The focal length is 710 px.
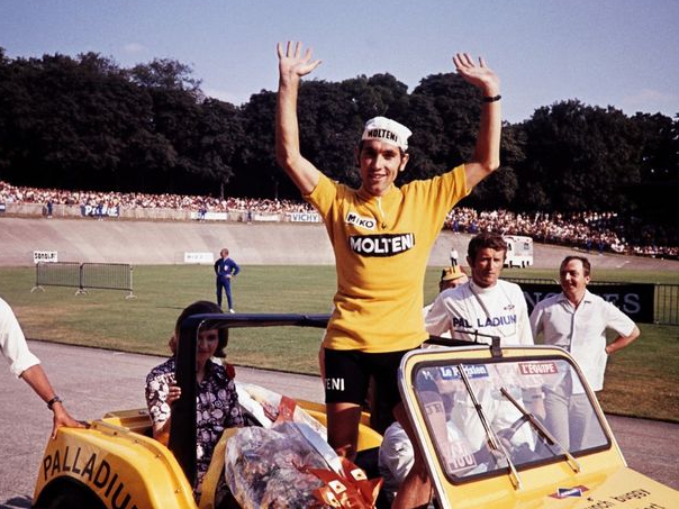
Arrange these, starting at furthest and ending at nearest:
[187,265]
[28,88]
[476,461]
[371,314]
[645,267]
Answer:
1. [28,88]
2. [645,267]
3. [187,265]
4. [371,314]
5. [476,461]

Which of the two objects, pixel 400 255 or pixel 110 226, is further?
pixel 110 226

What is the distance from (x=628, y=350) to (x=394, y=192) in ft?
41.6

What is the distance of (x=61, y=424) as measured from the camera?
12.4 ft

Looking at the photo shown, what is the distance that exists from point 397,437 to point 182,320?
120 centimetres

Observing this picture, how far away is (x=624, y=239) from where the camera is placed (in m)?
72.9

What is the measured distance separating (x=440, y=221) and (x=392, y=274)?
36cm

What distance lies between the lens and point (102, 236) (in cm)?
4975

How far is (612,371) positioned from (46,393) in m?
10.2

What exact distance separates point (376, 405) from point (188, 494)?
45.6 inches

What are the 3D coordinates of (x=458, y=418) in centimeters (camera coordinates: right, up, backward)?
(45, -62, -272)

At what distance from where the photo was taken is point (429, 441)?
259cm

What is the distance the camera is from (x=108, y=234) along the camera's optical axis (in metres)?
50.4

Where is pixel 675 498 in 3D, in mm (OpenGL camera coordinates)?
(1307, -950, -2799)

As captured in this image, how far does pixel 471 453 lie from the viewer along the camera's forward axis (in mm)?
2684

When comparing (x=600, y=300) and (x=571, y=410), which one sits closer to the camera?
(x=571, y=410)

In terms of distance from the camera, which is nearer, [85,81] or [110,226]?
[110,226]

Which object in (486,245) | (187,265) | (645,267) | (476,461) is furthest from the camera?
(645,267)

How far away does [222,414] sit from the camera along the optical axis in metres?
3.88

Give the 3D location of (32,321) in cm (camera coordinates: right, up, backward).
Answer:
(-726, -159, -1672)

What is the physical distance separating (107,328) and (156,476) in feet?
43.8

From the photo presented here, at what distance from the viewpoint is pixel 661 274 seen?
47.2 meters

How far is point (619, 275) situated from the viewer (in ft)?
143
